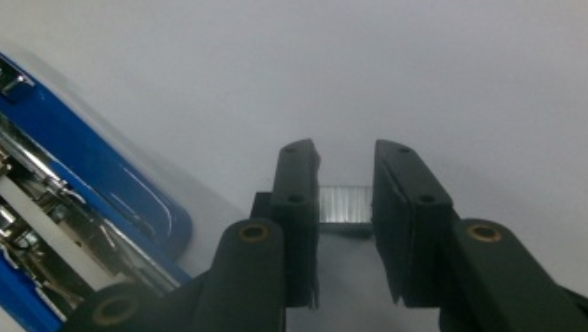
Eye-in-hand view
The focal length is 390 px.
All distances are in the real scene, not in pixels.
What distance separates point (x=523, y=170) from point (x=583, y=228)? 2.4cm
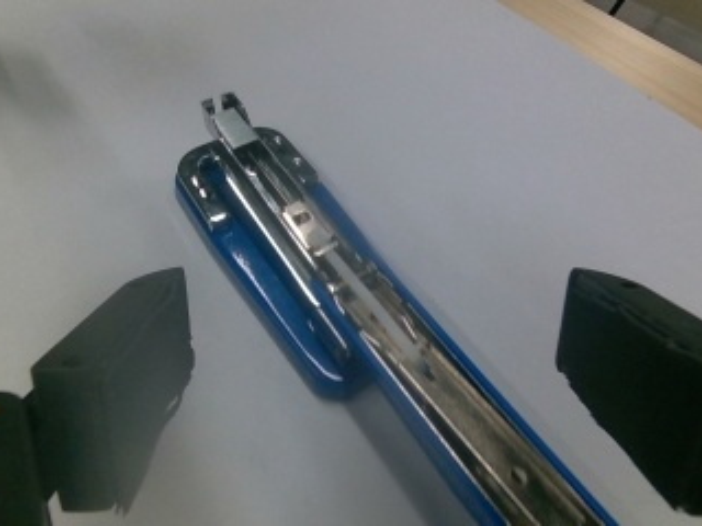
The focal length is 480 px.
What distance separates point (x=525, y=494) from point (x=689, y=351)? 6.6cm
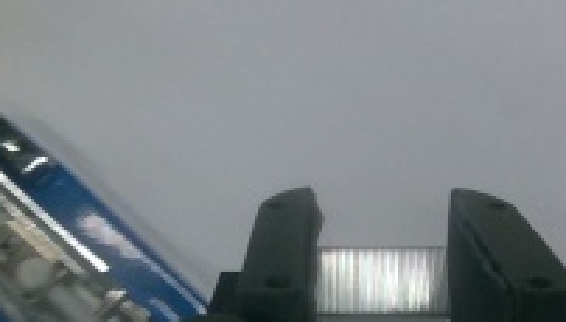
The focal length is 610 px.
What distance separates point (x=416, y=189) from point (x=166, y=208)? 7.9cm
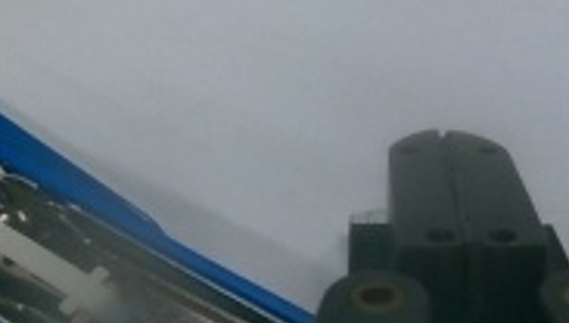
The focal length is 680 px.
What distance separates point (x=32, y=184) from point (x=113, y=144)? 4.9cm
